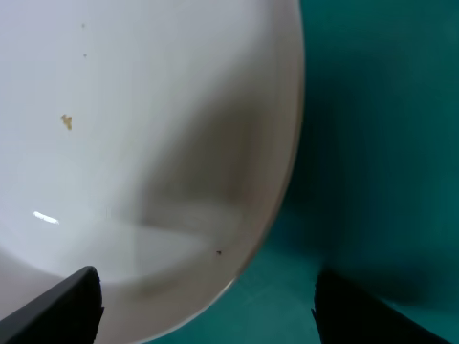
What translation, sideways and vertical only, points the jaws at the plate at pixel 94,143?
Move 4.3 cm to the left and 3.1 cm up to align with the plate at pixel 94,143.
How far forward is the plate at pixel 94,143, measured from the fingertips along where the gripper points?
3.9 cm forward.
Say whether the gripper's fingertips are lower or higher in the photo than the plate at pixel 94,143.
The gripper's fingertips are lower in the photo.
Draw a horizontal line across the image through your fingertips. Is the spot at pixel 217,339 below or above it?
In the image, the spot at pixel 217,339 is below the fingertips.
